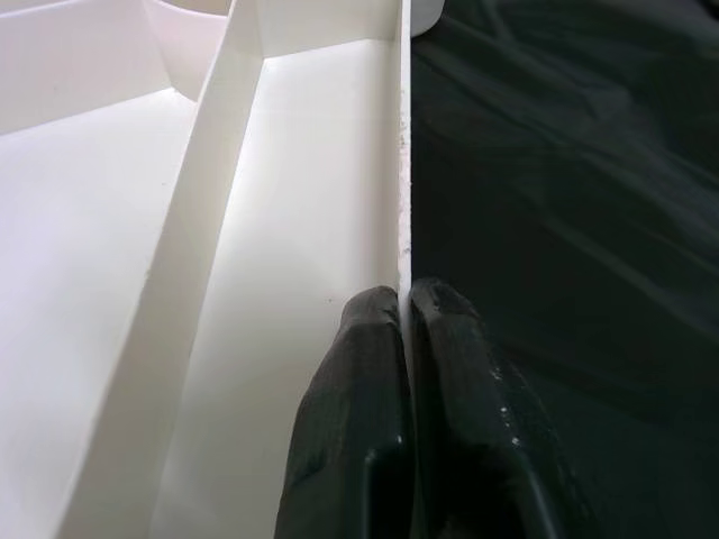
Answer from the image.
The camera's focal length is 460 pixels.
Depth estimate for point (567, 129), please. It's 24.6cm away.
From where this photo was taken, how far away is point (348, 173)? That's 18.6cm.
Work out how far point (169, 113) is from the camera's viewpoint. Close to 22.0cm.
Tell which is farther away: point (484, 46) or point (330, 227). Probably point (484, 46).
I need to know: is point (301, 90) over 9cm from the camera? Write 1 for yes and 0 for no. 1
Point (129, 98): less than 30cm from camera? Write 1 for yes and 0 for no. 1
